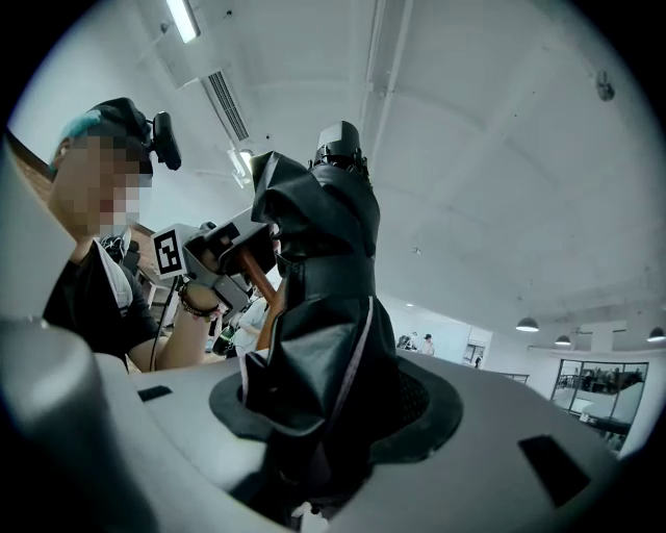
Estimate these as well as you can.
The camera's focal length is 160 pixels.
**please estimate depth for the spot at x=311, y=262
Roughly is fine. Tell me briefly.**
Looks like 0.1 metres.

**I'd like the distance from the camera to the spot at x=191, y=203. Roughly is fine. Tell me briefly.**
2.4 metres from the camera.

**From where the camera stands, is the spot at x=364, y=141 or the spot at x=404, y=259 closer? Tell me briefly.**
The spot at x=364, y=141.

